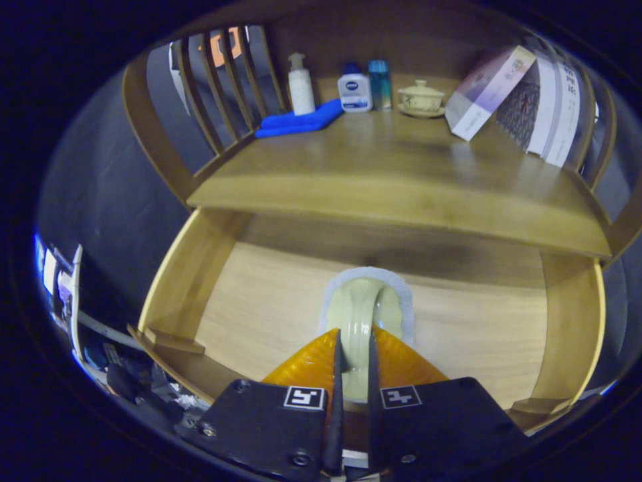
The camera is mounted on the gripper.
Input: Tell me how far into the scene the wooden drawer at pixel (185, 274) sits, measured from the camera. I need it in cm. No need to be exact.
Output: 26 centimeters
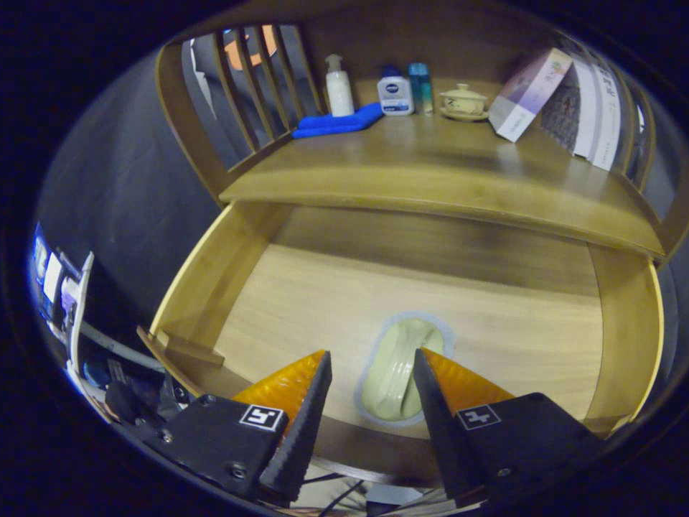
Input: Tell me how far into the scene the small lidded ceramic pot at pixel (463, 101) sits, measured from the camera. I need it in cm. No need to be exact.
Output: 24 centimeters
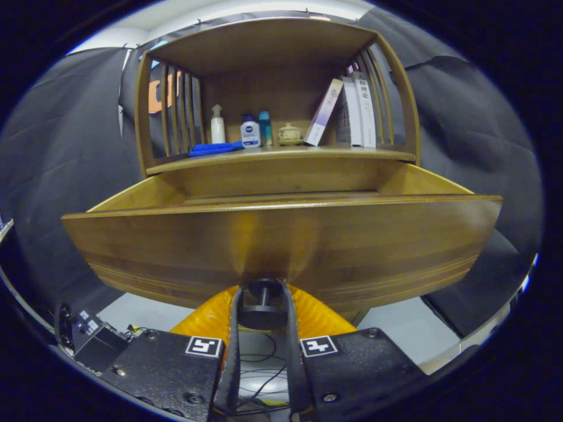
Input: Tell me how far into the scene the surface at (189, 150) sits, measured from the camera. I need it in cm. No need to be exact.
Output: 49 centimeters
